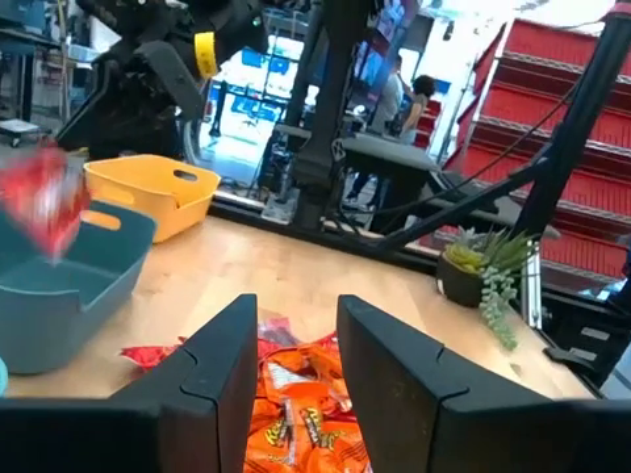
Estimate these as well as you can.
Prompt: How far does the TCP still need to travel forward to reach the level of the smooth teal plastic bin at x=30, y=304 in inches?
Response: About 5.8 inches along the axis.

Prompt: For the smooth teal plastic bin at x=30, y=304, what's the left/right correction for the gripper in inches?
Response: 6.3 inches left, roughly.

